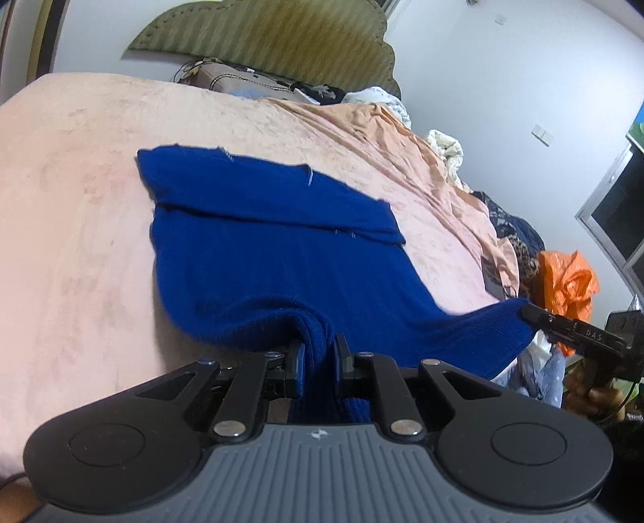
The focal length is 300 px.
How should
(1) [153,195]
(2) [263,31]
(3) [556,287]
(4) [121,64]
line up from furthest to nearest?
(2) [263,31] → (4) [121,64] → (3) [556,287] → (1) [153,195]

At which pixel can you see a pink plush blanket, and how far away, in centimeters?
(72,225), 23.4 centimeters

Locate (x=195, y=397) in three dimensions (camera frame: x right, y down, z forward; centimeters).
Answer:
(-3.3, 3.4, 6.9)

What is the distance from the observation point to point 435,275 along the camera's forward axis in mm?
538

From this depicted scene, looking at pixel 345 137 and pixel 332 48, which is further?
pixel 332 48

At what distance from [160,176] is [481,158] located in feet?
7.468

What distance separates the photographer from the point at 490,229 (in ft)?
2.669

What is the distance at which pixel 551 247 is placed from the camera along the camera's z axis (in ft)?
5.637

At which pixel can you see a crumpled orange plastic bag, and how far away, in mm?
[571,282], 758 mm

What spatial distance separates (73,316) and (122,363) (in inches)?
2.40

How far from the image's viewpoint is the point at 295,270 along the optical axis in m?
0.358

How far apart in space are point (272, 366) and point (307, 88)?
1537 millimetres

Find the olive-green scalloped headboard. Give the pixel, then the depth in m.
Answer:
(257,36), 1.235 m

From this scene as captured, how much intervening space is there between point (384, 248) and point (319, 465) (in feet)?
1.540

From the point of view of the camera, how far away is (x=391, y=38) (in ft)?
5.505

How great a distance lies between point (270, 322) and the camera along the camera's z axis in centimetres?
14.5

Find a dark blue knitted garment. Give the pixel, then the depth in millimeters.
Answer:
[282,249], 375 millimeters

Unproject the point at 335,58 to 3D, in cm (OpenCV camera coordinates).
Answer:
(10.0, -137.7, 160.4)

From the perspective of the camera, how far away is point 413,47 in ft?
5.973

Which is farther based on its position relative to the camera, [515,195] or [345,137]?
[515,195]

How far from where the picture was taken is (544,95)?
1.461 m
